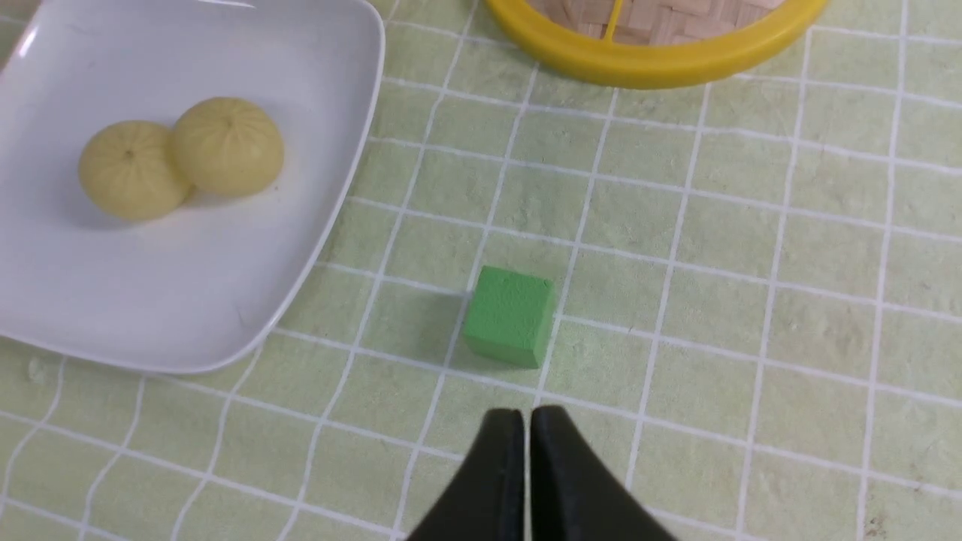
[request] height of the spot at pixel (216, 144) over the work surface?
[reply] It's 4 centimeters up.
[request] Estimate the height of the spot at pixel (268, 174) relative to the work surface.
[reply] It's 2 centimeters up.
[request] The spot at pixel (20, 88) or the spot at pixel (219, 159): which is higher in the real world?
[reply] It's the spot at pixel (219, 159).
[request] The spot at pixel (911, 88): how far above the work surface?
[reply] Its height is 0 centimeters.
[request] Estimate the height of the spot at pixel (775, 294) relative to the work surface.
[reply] Its height is 0 centimeters.
